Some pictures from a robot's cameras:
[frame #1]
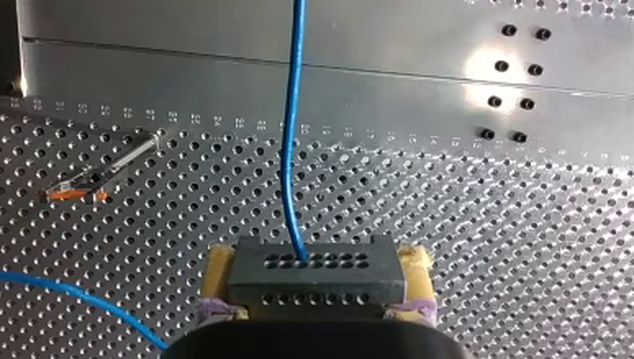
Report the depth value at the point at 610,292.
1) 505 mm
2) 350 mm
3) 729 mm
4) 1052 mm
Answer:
1
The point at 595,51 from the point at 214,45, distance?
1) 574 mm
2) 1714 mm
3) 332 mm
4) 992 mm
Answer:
3
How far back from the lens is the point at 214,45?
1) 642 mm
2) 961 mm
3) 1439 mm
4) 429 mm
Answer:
4
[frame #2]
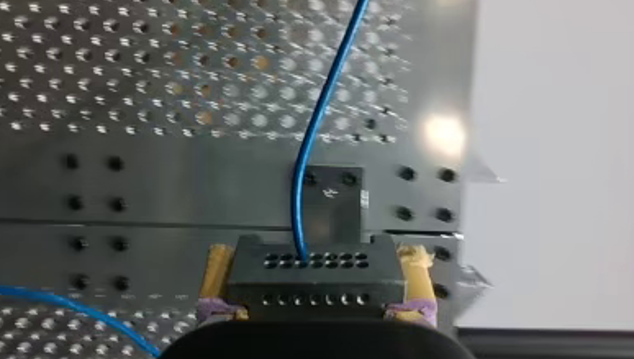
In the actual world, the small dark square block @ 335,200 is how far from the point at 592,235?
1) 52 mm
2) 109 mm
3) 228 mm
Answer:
3
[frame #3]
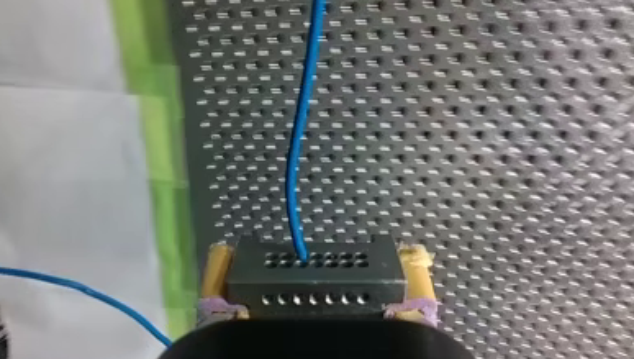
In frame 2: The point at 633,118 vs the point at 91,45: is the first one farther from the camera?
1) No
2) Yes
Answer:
2
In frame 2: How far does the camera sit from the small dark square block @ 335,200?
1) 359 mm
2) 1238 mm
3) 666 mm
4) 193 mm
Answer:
1
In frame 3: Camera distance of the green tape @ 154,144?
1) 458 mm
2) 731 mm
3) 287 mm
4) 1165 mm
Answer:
1
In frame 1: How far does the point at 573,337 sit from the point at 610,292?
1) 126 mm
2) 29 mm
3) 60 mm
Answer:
3
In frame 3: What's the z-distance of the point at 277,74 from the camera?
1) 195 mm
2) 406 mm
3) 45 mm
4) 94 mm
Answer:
2
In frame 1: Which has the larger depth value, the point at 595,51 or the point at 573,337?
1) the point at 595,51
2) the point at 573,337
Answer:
2
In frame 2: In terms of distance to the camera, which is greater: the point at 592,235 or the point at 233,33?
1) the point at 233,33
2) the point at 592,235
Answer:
2
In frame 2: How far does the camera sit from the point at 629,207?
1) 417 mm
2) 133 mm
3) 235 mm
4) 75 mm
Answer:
1
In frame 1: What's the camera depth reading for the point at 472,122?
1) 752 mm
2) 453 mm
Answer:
2
